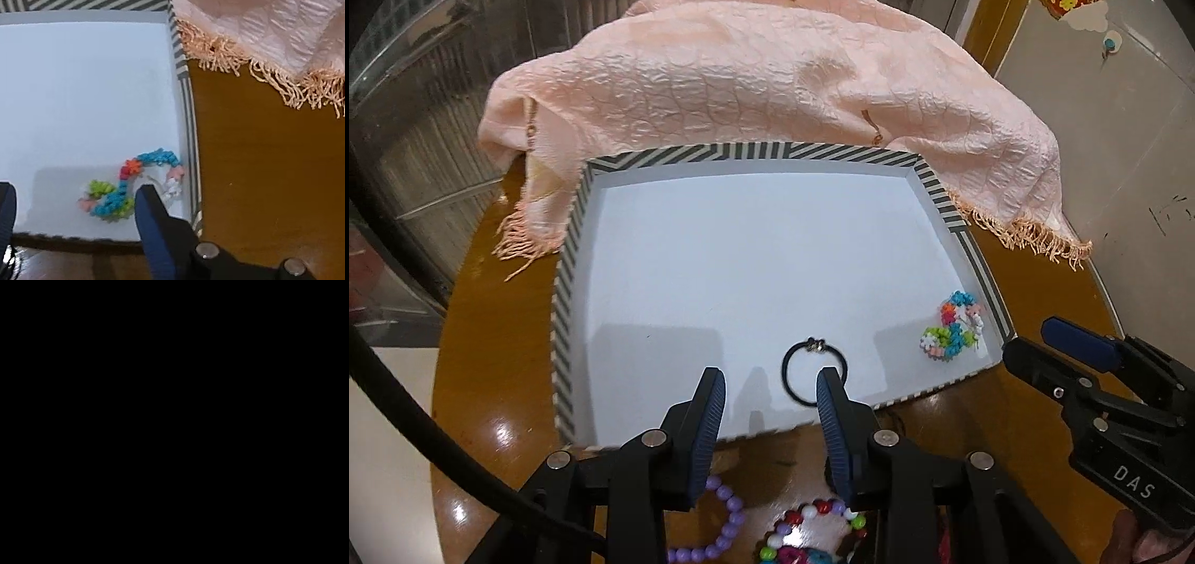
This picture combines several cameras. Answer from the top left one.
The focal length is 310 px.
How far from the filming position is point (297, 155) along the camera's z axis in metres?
0.265

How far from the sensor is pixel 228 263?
0.081 m

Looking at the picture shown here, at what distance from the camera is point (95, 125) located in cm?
24.3

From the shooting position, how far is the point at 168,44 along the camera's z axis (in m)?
0.291

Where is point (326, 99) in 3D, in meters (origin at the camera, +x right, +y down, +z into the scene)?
(0.173, -0.038, 0.304)

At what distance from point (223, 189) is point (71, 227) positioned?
118 millimetres

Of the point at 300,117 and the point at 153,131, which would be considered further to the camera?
the point at 300,117

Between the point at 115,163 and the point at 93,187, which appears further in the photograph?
the point at 115,163

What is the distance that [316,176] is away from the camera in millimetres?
258

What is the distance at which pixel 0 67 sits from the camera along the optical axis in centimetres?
25.5

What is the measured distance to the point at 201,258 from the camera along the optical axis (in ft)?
0.267

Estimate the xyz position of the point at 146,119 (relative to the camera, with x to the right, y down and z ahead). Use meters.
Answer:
(-0.022, -0.017, 0.253)

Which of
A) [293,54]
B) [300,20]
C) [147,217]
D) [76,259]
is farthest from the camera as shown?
[293,54]

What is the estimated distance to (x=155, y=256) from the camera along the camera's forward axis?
94mm

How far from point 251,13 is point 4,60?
0.257m

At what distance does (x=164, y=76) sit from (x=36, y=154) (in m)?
0.132

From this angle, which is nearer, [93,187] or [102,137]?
[93,187]

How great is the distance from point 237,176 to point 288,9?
16.5 cm

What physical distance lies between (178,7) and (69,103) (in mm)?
163

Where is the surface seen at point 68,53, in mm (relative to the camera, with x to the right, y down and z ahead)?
(-98, -84, 274)

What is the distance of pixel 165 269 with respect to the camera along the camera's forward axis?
8.5cm

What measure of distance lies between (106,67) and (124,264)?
0.567 ft

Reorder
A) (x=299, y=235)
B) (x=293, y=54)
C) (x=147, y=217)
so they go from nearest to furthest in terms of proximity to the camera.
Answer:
1. (x=147, y=217)
2. (x=299, y=235)
3. (x=293, y=54)
